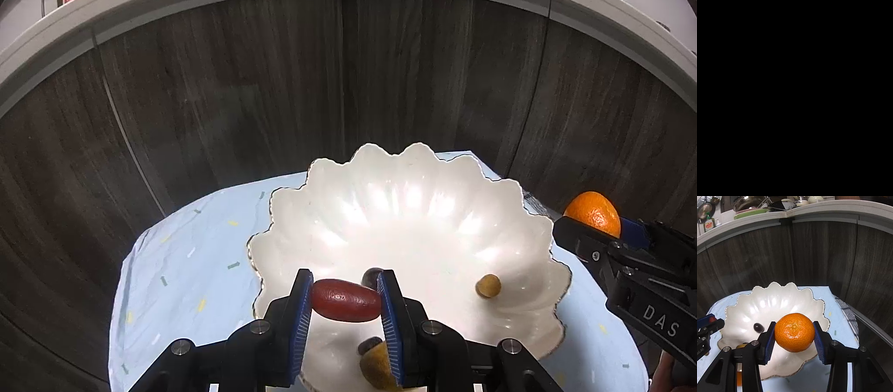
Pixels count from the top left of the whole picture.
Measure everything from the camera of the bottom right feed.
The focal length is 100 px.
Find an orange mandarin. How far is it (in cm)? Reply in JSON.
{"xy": [794, 332], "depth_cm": 8.9}
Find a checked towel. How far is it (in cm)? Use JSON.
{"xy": [848, 314], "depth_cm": 28.2}
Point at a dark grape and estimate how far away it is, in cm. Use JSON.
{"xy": [758, 327], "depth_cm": 24.5}
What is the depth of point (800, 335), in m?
0.088
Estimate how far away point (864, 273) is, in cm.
25.0
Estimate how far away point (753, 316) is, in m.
0.301
